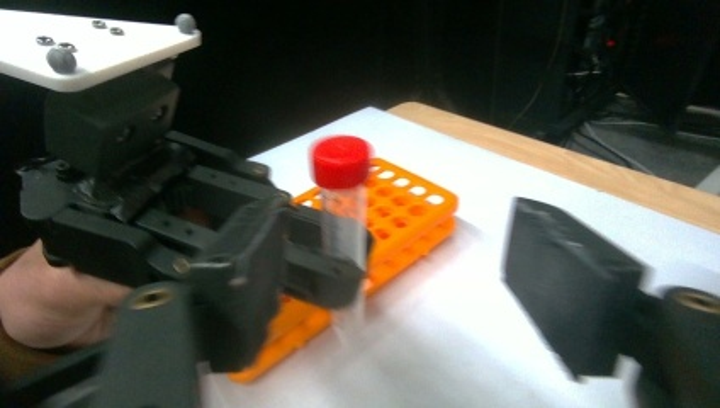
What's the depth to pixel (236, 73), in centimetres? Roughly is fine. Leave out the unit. 98
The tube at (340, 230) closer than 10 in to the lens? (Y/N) Y
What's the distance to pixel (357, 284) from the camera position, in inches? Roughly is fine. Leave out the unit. 6
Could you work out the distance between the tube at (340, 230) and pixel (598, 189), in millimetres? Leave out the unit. 411
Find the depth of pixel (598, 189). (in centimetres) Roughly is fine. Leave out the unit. 43
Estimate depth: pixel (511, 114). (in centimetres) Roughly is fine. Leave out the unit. 153
